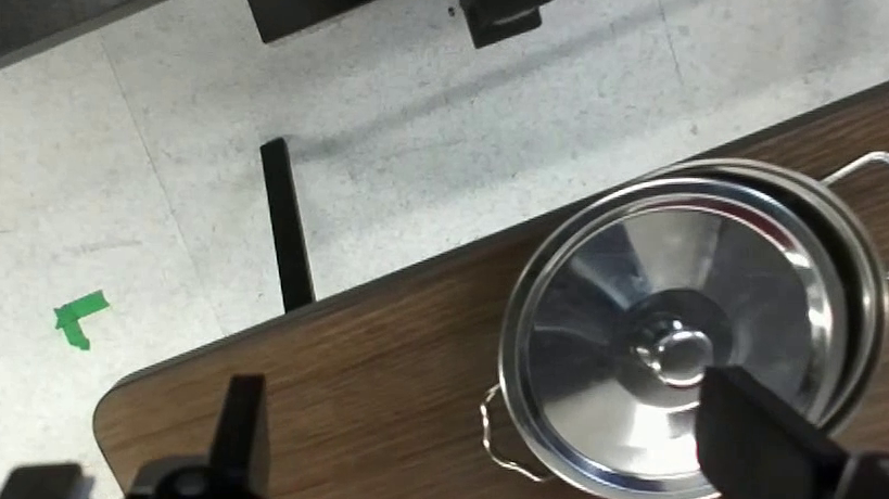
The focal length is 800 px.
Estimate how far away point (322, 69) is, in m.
0.906
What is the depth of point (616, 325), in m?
0.221
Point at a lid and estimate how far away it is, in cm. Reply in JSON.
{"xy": [682, 282], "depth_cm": 21.7}
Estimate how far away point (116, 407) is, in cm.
28.5
